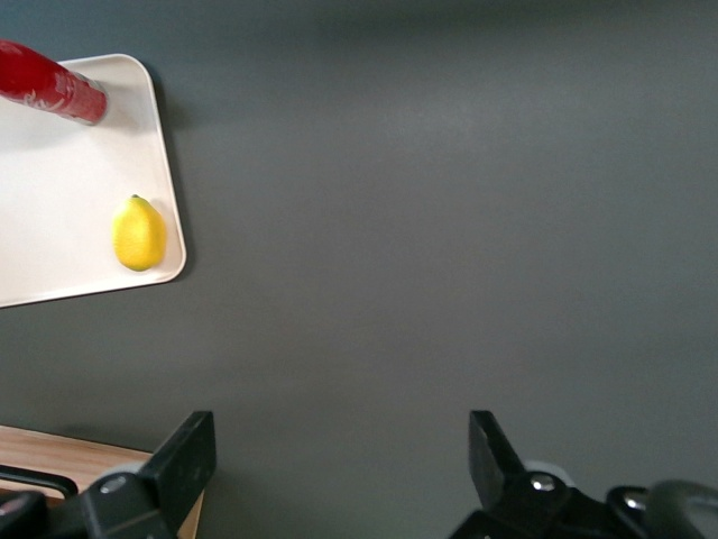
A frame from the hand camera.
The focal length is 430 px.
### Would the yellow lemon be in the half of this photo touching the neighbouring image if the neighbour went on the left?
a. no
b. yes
b

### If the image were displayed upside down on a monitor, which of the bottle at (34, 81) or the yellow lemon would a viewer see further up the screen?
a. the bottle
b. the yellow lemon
b

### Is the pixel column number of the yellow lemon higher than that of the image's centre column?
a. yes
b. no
b

